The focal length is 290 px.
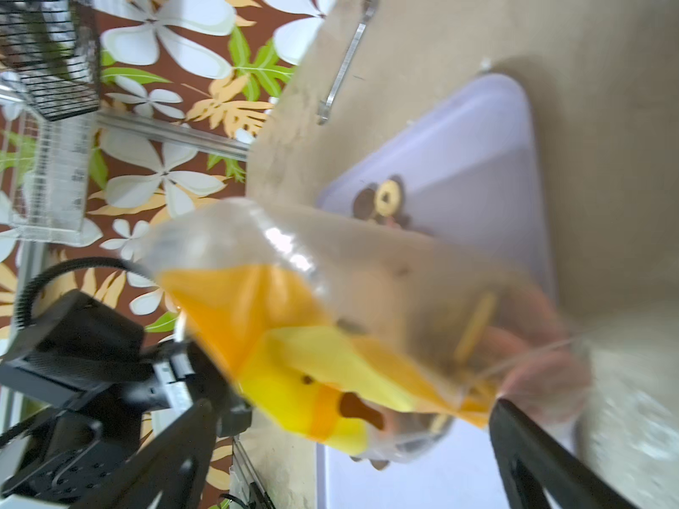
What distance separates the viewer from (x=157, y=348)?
0.249 metres

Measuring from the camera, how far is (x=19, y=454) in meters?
0.251

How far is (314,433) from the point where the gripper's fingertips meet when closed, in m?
0.031

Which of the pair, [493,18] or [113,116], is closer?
[493,18]

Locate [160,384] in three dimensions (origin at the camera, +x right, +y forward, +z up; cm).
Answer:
(-14.5, 23.9, -9.9)

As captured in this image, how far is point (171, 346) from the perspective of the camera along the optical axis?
0.669ft

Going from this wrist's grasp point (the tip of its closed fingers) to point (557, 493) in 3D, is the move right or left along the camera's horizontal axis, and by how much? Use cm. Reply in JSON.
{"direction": "right", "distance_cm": 4.6}

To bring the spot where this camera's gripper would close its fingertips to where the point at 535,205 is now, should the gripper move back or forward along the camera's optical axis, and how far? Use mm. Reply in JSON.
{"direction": "forward", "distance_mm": 60}

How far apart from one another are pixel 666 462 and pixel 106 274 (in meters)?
0.868

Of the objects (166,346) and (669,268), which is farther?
(166,346)

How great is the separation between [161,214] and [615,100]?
84.5 centimetres

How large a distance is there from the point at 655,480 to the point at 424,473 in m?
0.136

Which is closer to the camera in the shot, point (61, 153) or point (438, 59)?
point (438, 59)

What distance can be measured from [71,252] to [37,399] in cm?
56.0

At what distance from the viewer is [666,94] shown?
11.5cm

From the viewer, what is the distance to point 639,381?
118 mm

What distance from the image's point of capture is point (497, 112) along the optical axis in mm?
176

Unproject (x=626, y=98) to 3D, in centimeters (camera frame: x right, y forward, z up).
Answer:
(13.3, 12.6, 6.7)

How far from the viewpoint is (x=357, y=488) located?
0.937 feet

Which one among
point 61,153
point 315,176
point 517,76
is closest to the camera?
point 517,76

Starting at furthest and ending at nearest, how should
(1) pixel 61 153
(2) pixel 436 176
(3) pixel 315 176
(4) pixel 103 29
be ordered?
(1) pixel 61 153
(4) pixel 103 29
(3) pixel 315 176
(2) pixel 436 176

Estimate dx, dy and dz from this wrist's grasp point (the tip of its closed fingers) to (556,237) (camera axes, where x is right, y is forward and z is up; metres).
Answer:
(0.112, 0.053, 0.059)

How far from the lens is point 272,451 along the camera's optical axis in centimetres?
50.8

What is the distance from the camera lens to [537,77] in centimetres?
16.0

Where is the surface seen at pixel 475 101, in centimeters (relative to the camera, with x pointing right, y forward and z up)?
(9.2, 18.9, 9.6)

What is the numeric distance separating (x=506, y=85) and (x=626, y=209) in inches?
3.63

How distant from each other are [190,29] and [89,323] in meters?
0.480
